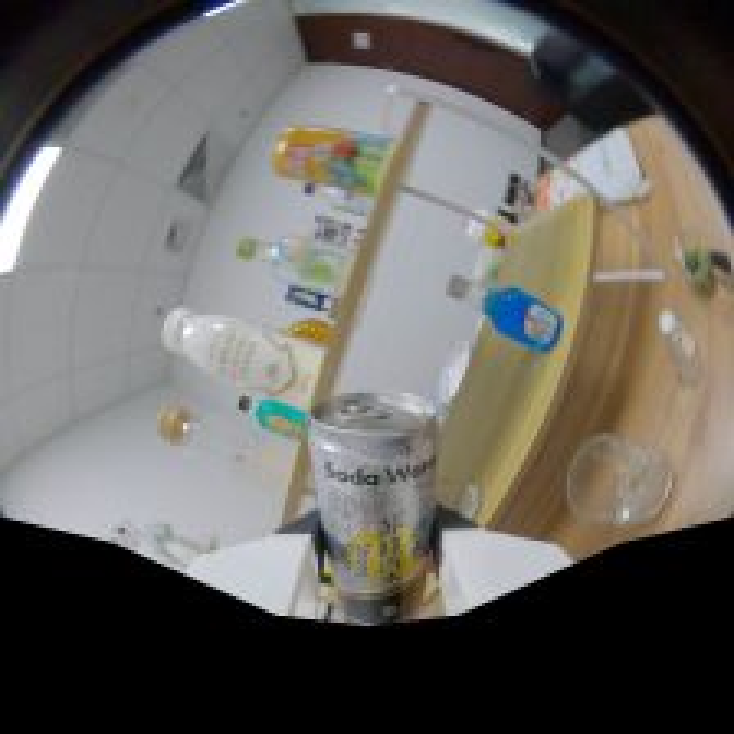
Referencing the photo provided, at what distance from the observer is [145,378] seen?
1.741m

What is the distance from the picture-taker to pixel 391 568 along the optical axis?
0.088 m

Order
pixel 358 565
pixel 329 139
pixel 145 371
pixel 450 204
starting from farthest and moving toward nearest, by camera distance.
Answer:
pixel 145 371
pixel 450 204
pixel 329 139
pixel 358 565

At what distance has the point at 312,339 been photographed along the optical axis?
1.025ft

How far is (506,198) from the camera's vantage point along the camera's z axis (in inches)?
22.04

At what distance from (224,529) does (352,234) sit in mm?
1941

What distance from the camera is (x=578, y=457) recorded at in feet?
0.525

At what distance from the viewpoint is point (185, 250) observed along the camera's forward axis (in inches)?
68.71

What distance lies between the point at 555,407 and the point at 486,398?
107mm

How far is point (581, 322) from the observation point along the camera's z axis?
0.575 ft

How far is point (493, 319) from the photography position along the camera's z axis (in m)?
0.206

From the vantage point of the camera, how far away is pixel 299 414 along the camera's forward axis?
337 mm

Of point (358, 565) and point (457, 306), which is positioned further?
point (457, 306)

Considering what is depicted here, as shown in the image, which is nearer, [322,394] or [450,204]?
[322,394]

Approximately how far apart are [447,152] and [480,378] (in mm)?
2248

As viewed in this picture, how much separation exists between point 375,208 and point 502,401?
0.688 ft

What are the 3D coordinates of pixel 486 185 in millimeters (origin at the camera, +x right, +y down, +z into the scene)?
(933, -1441, 1749)

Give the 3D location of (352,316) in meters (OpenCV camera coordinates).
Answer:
(-0.009, -0.033, 0.176)

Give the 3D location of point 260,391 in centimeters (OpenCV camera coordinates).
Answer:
(-8.1, 1.7, 20.7)

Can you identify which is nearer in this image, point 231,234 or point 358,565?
point 358,565

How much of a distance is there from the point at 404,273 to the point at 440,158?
1.026 m

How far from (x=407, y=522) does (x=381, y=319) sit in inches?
76.52

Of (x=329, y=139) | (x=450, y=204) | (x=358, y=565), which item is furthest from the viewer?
(x=450, y=204)
